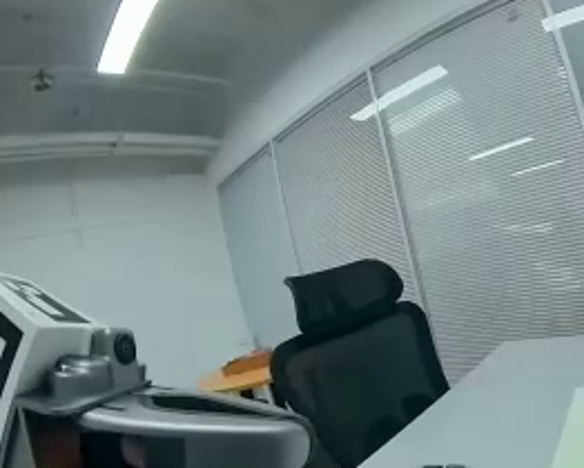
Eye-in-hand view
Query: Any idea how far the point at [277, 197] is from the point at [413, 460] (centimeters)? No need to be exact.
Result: roughly 249 centimeters
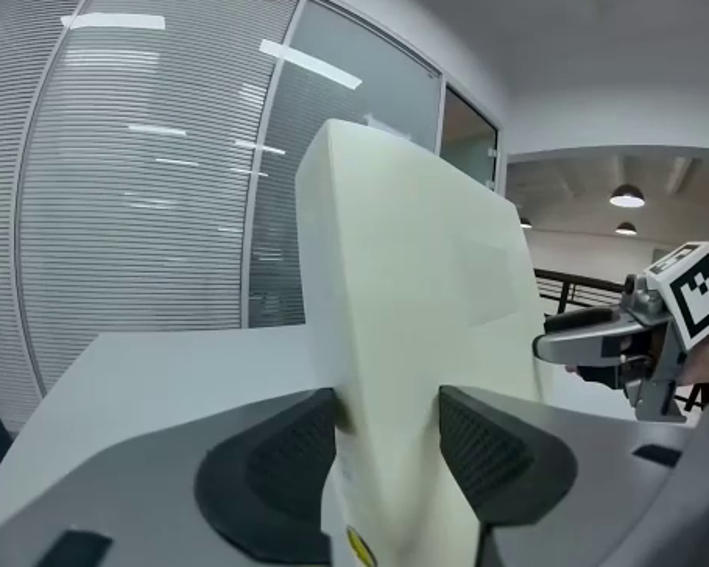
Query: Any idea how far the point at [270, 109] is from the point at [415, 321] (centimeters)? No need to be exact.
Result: roughly 119 centimeters
